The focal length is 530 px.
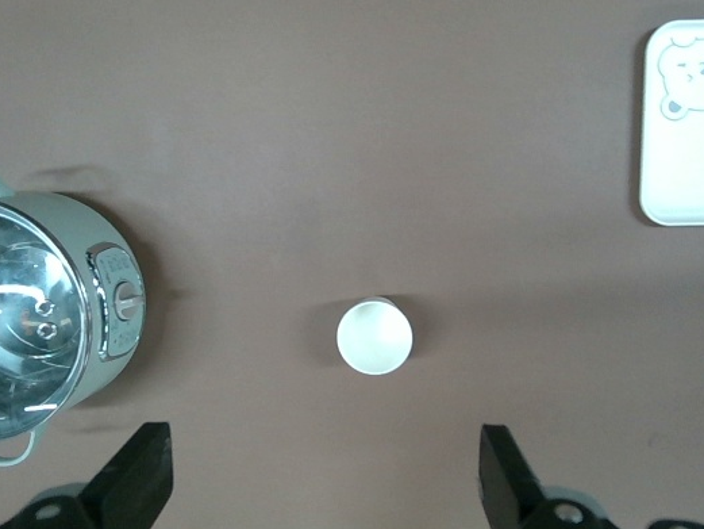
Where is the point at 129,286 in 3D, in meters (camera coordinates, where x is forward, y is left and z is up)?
(0.564, 0.239, -0.023)

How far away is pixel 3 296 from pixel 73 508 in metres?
0.496

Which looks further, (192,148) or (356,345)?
(192,148)

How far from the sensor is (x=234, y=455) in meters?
0.649

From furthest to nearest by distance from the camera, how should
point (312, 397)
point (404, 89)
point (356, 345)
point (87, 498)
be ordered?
point (312, 397) → point (404, 89) → point (356, 345) → point (87, 498)

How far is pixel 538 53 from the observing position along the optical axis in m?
0.573

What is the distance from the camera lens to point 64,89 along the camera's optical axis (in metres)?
0.605

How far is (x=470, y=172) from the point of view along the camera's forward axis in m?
0.593

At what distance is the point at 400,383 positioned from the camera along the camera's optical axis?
0.627 m

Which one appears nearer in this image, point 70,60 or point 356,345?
point 356,345

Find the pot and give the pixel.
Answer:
(23, 317)

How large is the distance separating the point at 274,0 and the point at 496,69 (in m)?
0.260

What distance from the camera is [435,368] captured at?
2.043 ft

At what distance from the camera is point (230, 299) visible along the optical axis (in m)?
0.626

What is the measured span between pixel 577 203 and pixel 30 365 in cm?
60.4

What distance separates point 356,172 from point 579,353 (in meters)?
0.336

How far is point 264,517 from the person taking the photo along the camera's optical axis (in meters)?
0.657

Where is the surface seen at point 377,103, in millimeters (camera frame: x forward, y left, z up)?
(589, -29, 182)
